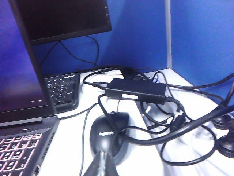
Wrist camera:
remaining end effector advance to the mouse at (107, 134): 10 cm
